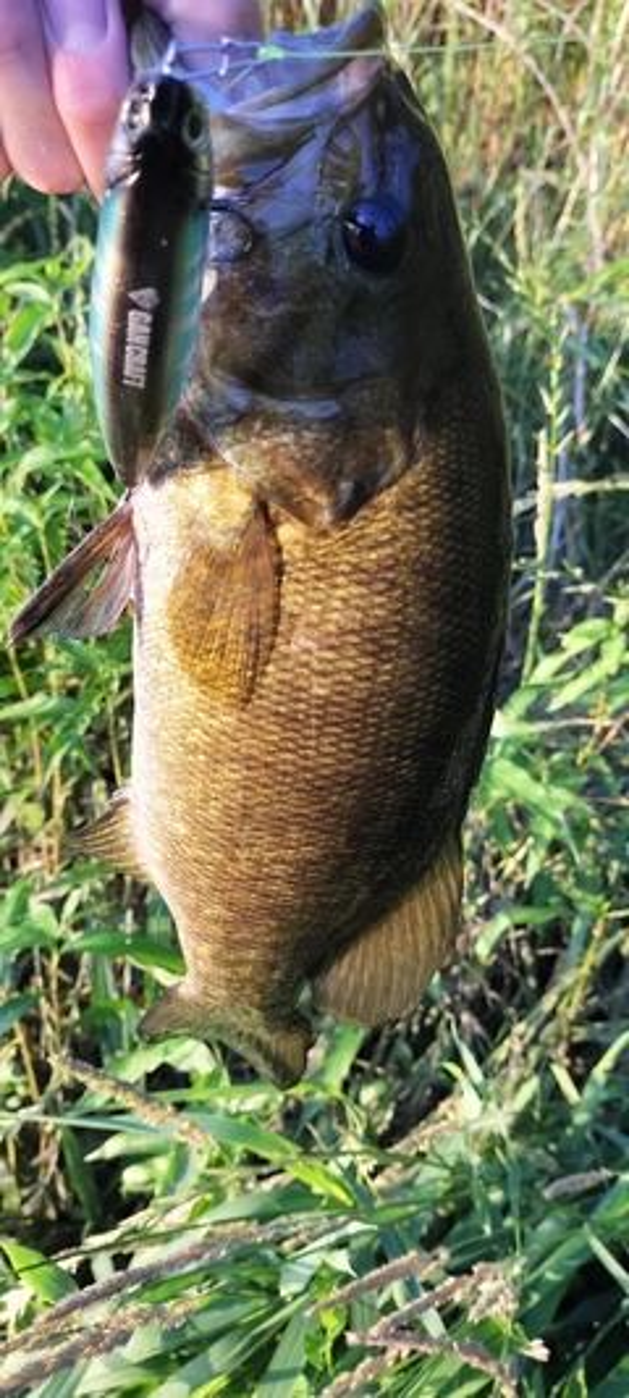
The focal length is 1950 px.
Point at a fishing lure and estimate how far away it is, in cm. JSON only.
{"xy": [148, 263], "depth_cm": 49.5}
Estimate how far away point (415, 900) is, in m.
0.697
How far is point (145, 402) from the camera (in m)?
0.513
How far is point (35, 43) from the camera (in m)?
0.634
